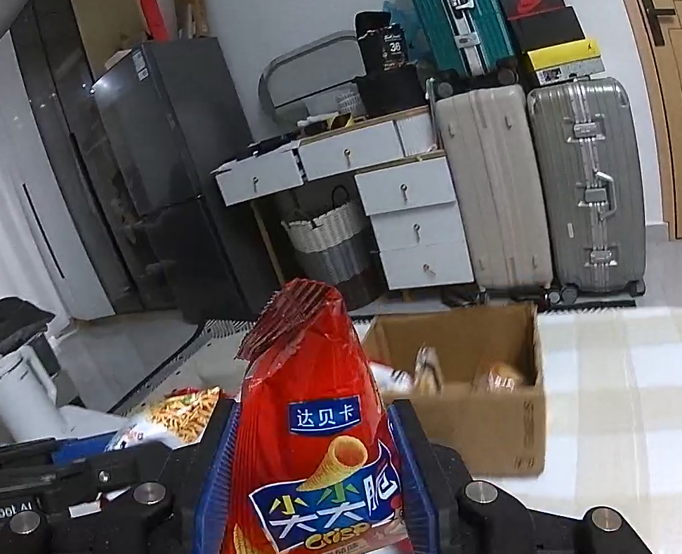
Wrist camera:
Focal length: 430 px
I want to know how far pixel 54,144 is from the camera. A rough figure will do. Spell it out.
Answer:
two hundred forty-three centimetres
Give me the depth of pixel 586,243. A rough figure will do. Spell it out.
Answer:
one hundred thirty-three centimetres
Looking at this photo, what's the depth of pixel 678,342? A rough figure will do. Spell it out.
Answer:
forty-four centimetres
